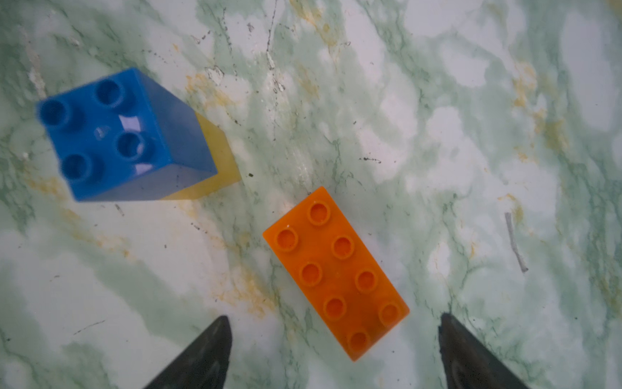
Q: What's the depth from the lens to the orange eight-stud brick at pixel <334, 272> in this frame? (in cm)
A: About 10.2cm.
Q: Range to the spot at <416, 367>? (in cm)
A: The depth is 16.0cm.
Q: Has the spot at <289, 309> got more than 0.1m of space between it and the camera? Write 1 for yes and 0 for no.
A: 1
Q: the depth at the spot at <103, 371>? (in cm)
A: 15.4cm from the camera.
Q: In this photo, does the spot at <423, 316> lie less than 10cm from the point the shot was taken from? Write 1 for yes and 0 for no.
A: 0
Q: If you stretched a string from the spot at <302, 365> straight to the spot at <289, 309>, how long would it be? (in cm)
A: Roughly 3.5cm in a straight line.
